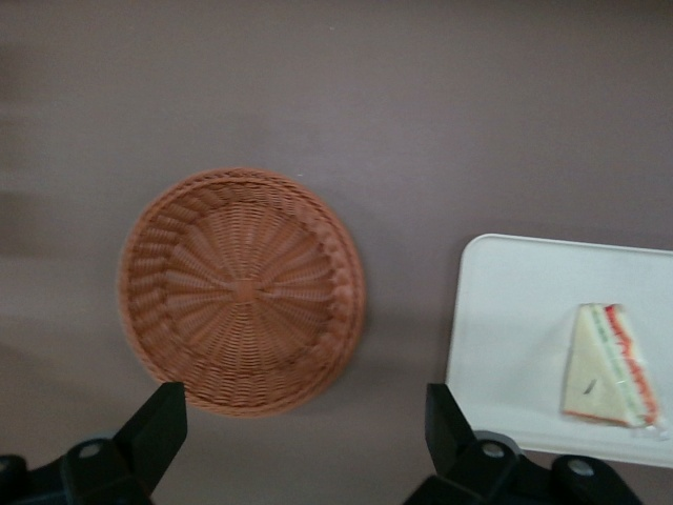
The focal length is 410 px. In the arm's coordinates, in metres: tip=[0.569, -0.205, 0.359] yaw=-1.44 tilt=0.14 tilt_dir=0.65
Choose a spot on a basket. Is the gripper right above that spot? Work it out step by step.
Basket: pixel (243, 289)
Spot straight below the gripper: (346, 291)
Error right in the image ~ -0.130 m
Error up in the image ~ -0.001 m
Image right, in the arm's axes = (cos(yaw), sin(yaw)) = (cos(-1.44), sin(-1.44)) = (0.130, -0.991)
Image up, in the arm's axes = (-sin(yaw), cos(yaw)) = (0.991, 0.130)
Move = error right * image right + error up * image up = -0.130 * (0.130, -0.991) + (-0.001) * (0.991, 0.130) = (-0.018, 0.129) m
Target = tip + move = (0.569, -0.205) + (-0.018, 0.129) = (0.551, -0.076) m
Length of the move = sqrt((-0.018)**2 + 0.129**2) = 0.130 m
Lined up (within 0.02 m)? 0.130 >= 0.02, so no
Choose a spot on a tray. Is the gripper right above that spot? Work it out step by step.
Tray: pixel (505, 348)
Spot straight below the gripper: (346, 291)
Error right in the image ~ 0.196 m
Error up in the image ~ -0.078 m
Image right, in the arm's axes = (cos(yaw), sin(yaw)) = (cos(-1.44), sin(-1.44)) = (0.130, -0.991)
Image up, in the arm's axes = (-sin(yaw), cos(yaw)) = (0.991, 0.130)
Move = error right * image right + error up * image up = 0.196 * (0.130, -0.991) + (-0.078) * (0.991, 0.130) = (-0.052, -0.204) m
Target = tip + move = (0.569, -0.205) + (-0.052, -0.204) = (0.517, -0.409) m
Length of the move = sqrt((-0.052)**2 + (-0.204)**2) = 0.211 m
Lined up (within 0.02 m)? 0.211 >= 0.02, so no
